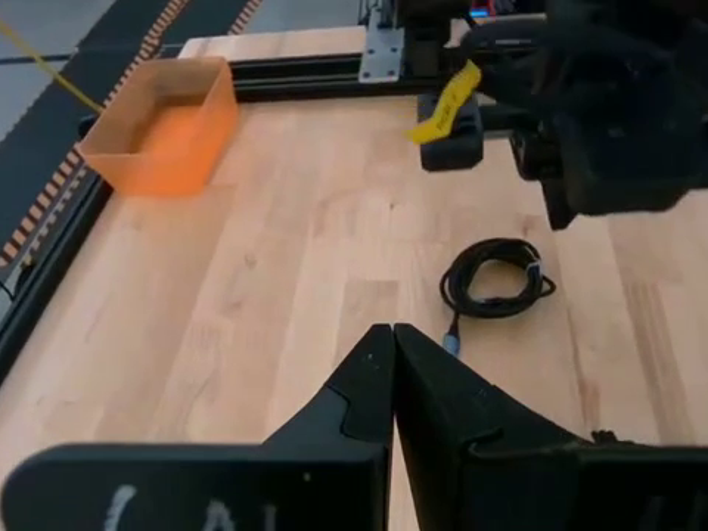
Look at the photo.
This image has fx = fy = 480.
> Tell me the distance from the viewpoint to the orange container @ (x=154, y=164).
It's about 49.7 centimetres away.
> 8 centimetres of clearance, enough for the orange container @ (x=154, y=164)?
Nope.
